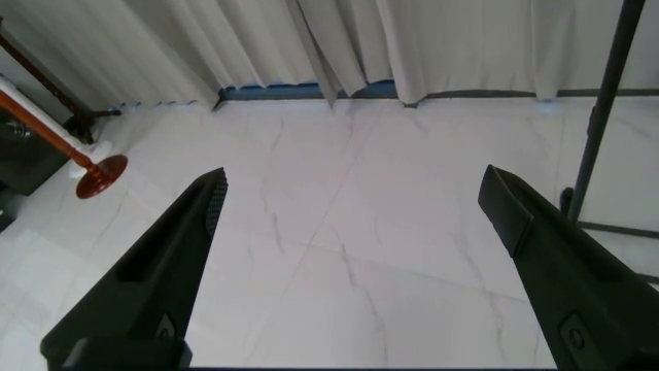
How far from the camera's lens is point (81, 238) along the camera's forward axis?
193.3 cm

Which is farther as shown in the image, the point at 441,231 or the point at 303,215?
the point at 303,215

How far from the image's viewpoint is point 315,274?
125.4 centimetres

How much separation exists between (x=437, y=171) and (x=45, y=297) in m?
2.039

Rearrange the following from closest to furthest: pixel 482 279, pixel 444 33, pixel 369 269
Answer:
pixel 482 279, pixel 369 269, pixel 444 33

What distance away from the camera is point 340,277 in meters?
1.214

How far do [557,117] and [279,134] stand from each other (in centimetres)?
132.2

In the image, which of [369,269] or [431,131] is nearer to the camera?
[369,269]

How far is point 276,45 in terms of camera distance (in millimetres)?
1843

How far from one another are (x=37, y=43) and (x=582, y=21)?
3560mm

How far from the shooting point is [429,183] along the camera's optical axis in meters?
1.340

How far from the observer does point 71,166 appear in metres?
2.560

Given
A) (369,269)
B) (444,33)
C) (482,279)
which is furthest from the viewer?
(444,33)

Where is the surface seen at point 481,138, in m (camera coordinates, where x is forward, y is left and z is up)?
(1.399, -0.641, 0.204)

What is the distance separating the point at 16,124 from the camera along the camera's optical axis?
2.399 m

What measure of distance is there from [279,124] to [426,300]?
129.9 centimetres

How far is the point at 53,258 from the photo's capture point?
1.908m

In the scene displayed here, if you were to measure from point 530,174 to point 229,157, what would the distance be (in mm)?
1501

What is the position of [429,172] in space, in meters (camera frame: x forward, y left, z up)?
(1.377, -0.417, 0.061)

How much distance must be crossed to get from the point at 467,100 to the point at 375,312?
106.8cm

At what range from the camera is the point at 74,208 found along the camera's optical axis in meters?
2.171

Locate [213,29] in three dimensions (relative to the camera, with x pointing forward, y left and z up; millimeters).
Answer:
(1955, 675, 930)
